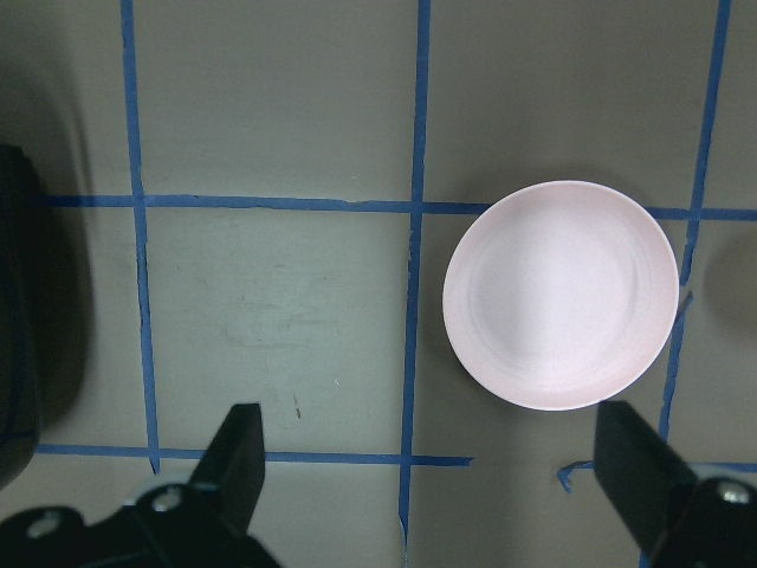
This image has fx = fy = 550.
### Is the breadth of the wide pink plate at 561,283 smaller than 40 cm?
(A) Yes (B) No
A

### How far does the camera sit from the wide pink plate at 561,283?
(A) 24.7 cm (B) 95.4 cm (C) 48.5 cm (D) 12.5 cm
C

